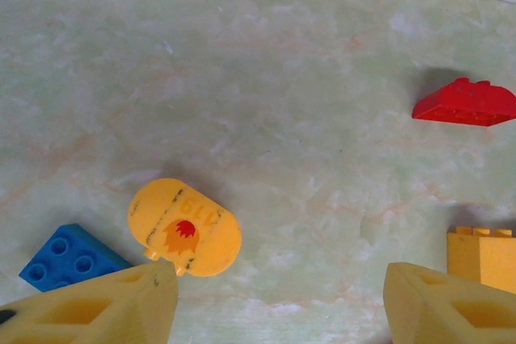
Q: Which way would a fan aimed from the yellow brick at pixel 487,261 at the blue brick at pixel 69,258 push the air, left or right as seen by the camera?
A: left
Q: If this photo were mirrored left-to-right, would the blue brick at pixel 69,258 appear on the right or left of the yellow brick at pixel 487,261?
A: right
